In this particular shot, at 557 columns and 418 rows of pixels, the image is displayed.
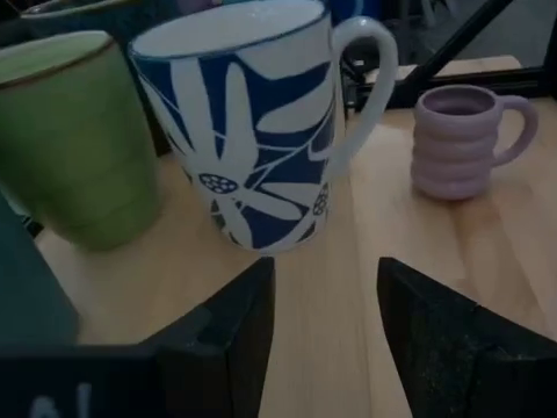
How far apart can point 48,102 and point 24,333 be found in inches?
3.79

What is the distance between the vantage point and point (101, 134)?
187 mm

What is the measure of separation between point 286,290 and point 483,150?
0.965ft

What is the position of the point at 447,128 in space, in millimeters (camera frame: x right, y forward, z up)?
(166, 362, 79)

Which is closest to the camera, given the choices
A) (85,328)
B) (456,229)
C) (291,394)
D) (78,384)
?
(78,384)

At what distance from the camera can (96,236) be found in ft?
0.719

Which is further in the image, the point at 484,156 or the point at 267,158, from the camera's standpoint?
the point at 484,156

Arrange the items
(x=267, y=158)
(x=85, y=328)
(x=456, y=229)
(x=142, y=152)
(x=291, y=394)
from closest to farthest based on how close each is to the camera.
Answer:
(x=291, y=394), (x=267, y=158), (x=85, y=328), (x=142, y=152), (x=456, y=229)

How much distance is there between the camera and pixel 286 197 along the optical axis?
180 mm

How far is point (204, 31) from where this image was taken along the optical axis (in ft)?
0.644

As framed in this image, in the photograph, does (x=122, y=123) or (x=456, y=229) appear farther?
(x=456, y=229)

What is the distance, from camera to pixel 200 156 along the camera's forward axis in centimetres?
16.3

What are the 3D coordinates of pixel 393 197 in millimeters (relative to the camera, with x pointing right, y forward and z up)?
(138, 443, 13)

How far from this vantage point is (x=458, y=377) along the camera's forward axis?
63 millimetres

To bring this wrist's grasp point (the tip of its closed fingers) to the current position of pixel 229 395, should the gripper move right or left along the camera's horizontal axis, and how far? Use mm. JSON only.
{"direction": "left", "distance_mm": 24}

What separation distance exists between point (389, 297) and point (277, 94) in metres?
0.089

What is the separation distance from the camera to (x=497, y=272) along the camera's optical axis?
336mm

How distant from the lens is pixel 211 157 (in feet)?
0.531

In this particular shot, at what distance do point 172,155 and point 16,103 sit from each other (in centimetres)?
15.1

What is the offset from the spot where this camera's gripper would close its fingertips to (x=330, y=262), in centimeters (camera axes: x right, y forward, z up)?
(1.0, 8.1, -0.7)

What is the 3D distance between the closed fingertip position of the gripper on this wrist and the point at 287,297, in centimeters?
7.3

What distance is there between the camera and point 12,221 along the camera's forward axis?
0.156 m

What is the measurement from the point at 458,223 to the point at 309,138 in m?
0.291

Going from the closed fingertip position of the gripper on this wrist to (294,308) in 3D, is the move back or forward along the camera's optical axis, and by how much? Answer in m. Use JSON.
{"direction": "forward", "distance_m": 0.064}

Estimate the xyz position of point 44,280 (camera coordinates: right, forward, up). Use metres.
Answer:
(-0.102, 0.169, -0.031)

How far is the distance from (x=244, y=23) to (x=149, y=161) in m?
0.093
